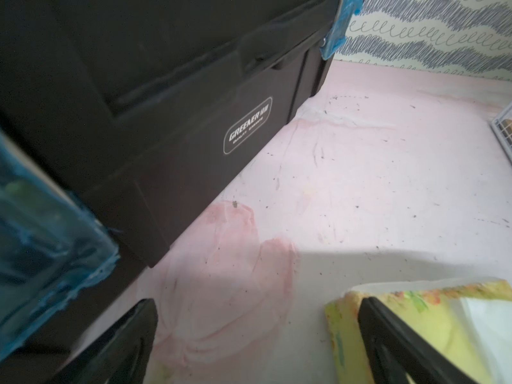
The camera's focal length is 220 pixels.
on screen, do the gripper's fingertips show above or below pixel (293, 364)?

above

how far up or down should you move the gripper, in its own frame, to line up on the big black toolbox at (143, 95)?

up by 8.1 cm

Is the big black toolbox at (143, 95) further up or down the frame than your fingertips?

up

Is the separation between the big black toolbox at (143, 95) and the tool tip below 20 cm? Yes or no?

yes

